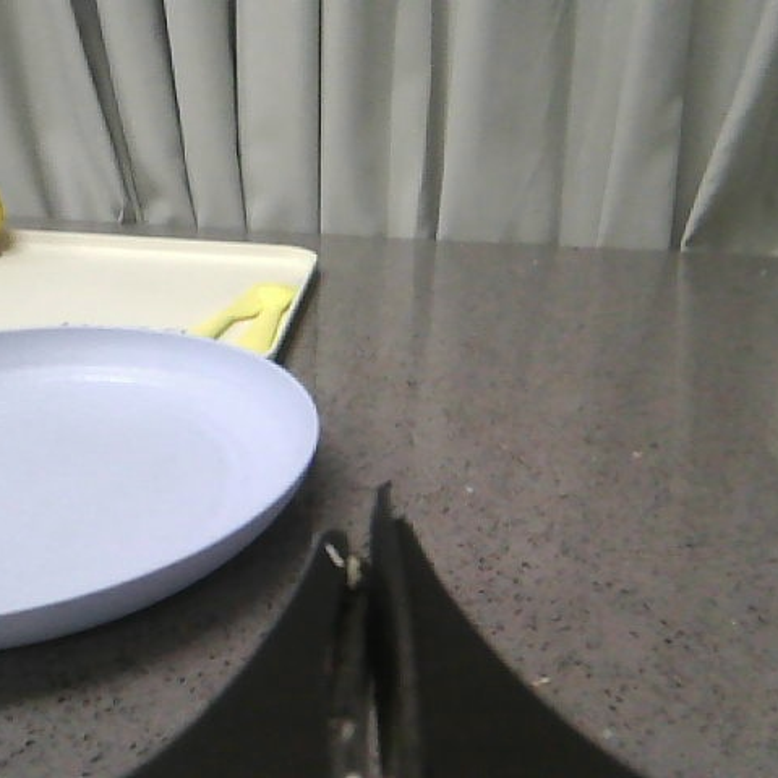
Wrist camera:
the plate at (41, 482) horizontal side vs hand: left
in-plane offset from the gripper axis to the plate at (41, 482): left 0.127 meters, down 0.081 meters
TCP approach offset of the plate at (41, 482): 0.182 meters
